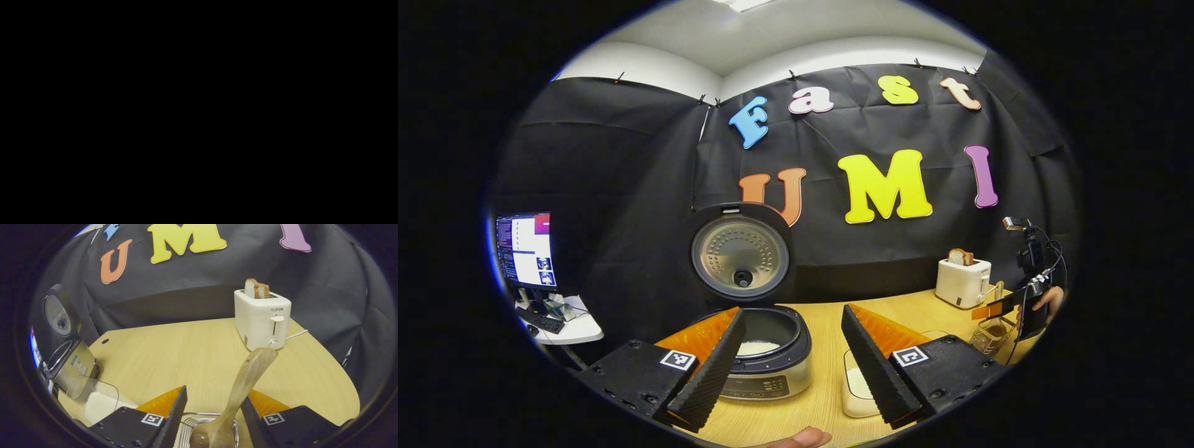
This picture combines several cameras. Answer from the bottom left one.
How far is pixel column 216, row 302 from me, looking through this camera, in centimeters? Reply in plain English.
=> Pixel column 216, row 302 sits 51.5 cm from the camera.
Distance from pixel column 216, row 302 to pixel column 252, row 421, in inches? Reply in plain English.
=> Going straight from pixel column 252, row 421 to pixel column 216, row 302 covers 19.9 in.
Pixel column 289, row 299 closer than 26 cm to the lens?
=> Nope.
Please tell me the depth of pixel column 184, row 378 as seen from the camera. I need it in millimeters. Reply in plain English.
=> Pixel column 184, row 378 lies at roughly 287 mm from the camera.
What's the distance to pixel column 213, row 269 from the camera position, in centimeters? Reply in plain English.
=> Pixel column 213, row 269 lies at roughly 42.7 cm from the camera.
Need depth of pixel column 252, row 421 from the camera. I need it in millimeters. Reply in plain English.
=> Pixel column 252, row 421 appears at a camera distance of 73 mm.
